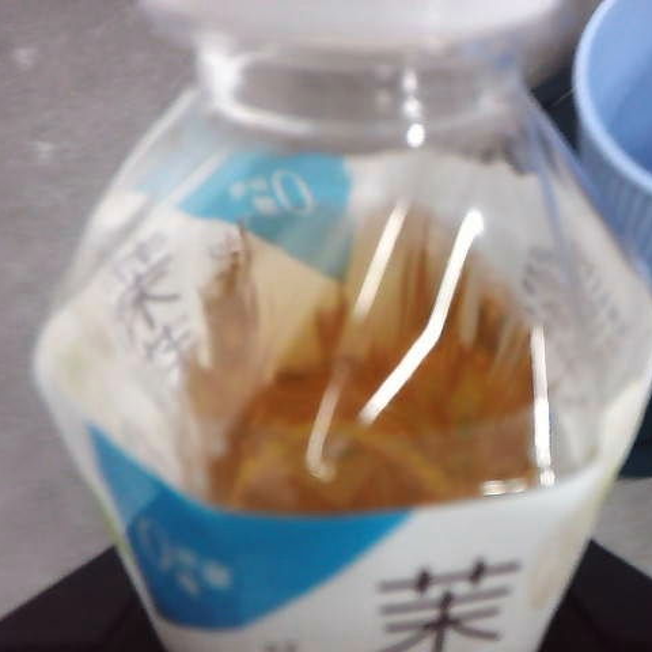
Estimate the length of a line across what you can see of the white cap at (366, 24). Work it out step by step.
True span ≈ 22.0 cm
Opposite edges: (165, 24), (558, 24)
Span in pixels = 558 - 165 = 393 px
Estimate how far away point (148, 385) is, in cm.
24.5
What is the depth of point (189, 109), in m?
0.324
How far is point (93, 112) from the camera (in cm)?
36.1
